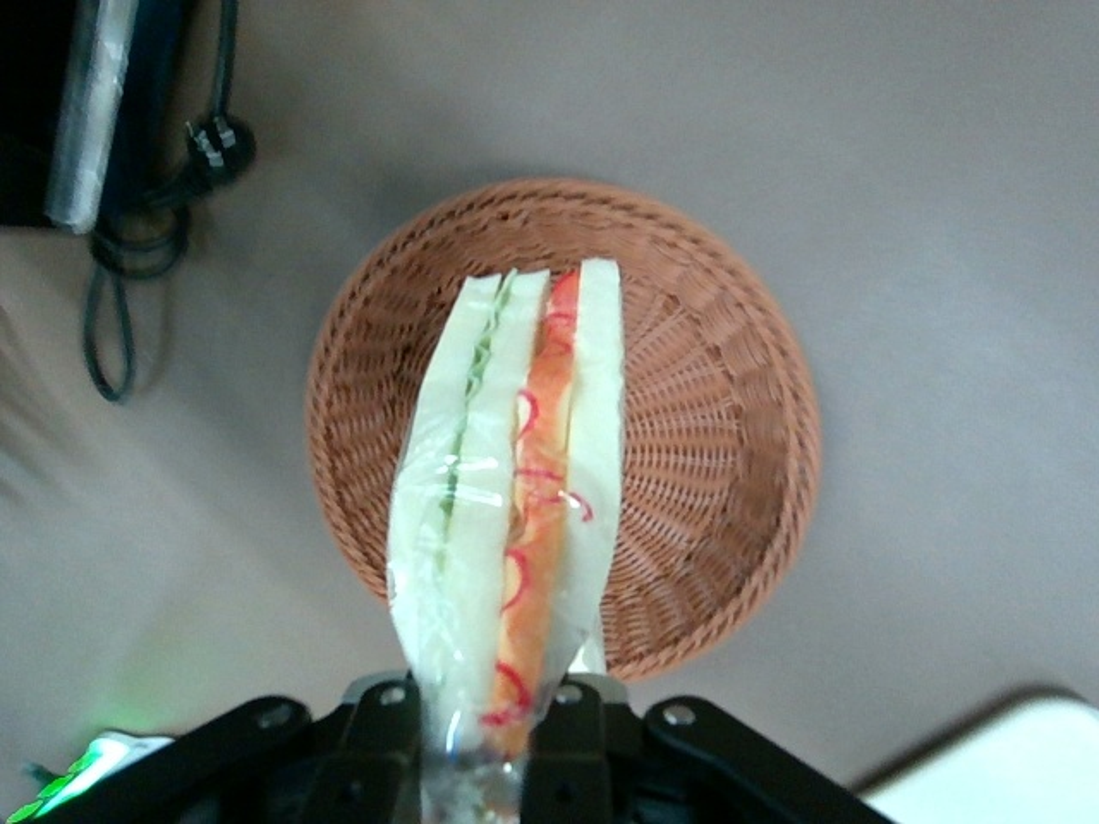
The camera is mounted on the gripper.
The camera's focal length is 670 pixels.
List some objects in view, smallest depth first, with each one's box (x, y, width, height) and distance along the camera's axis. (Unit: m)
- black electronic device: [0, 0, 256, 402]; 0.329 m
- brown wicker basket: [307, 179, 512, 501]; 0.390 m
- black power cable: [82, 0, 174, 402]; 0.457 m

